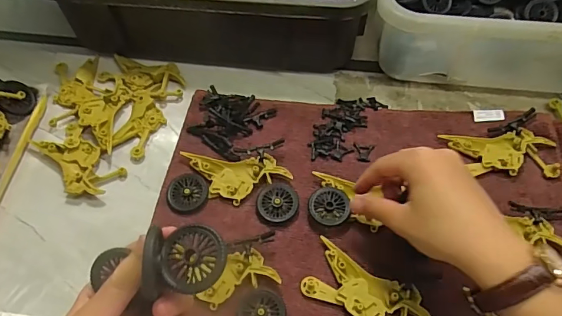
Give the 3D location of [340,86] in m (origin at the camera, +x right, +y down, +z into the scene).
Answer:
(0.067, -0.079, 0.481)

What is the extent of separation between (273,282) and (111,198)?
0.583 ft

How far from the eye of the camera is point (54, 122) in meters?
0.446

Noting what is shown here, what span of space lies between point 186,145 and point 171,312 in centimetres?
21.6

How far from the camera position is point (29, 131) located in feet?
1.421

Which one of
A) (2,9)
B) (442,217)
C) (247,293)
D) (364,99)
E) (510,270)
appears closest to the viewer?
(510,270)

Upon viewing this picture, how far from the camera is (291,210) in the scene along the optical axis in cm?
38.4

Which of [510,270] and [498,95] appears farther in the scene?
[498,95]

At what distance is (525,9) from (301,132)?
1.027 feet

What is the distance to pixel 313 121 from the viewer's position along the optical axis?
0.445m

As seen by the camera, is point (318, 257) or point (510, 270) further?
point (318, 257)

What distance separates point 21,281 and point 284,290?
22.2cm

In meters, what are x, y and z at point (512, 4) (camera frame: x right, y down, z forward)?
(0.280, -0.185, 0.521)

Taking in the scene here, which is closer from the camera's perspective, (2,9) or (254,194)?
(254,194)

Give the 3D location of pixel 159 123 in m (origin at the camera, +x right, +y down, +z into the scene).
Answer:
(-0.126, -0.036, 0.450)

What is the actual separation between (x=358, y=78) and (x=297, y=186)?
165 millimetres

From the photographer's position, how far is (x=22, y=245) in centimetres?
38.1

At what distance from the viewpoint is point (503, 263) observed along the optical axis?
25.5 centimetres

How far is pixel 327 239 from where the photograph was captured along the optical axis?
0.369 metres

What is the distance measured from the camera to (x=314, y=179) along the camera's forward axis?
40.1cm

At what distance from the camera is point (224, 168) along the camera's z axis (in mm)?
408

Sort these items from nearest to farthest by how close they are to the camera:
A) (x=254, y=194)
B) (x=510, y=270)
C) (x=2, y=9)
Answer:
(x=510, y=270), (x=254, y=194), (x=2, y=9)

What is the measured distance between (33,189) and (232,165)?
7.53 inches
